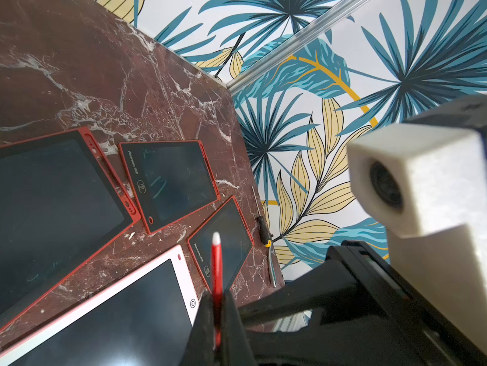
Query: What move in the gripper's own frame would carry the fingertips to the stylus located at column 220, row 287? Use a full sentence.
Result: Seen from the gripper's frame, the fingertips reach the stylus located at column 220, row 287 by moving 0.1 cm to the right, 1.5 cm up and 0.6 cm back.
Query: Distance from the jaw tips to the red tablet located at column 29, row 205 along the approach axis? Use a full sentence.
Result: To be level with the red tablet located at column 29, row 205, the gripper must still advance 11.8 cm.
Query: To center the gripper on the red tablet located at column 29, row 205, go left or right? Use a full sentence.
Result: Aligning the TCP with the red tablet located at column 29, row 205 requires a shift to the left.
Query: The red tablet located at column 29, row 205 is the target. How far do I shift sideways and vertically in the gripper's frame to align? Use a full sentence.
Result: To line the gripper up with the red tablet located at column 29, row 205 in its own frame, it should move 19.6 cm to the left and 2.8 cm down.
